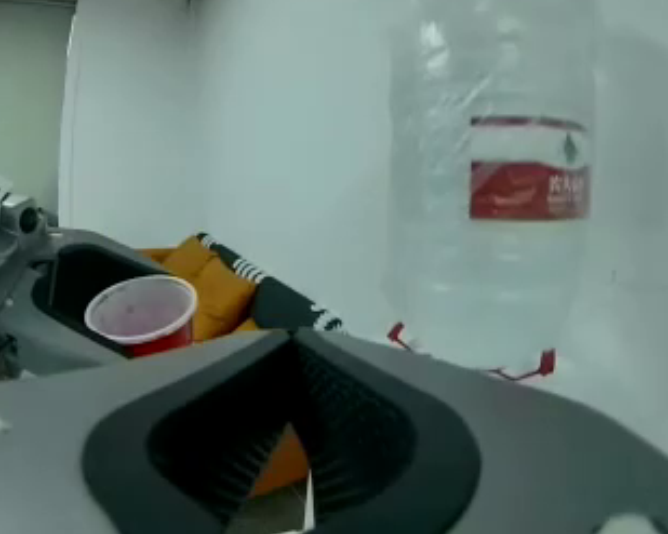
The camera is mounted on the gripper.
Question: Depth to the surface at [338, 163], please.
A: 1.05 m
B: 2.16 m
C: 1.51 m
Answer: A

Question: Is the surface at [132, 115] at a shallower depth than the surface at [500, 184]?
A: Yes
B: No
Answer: B

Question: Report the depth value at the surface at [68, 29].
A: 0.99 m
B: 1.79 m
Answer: B

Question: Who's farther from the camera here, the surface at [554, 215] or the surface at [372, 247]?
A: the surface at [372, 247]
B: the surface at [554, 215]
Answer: A

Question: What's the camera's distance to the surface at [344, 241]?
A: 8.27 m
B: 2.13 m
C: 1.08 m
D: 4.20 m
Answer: C

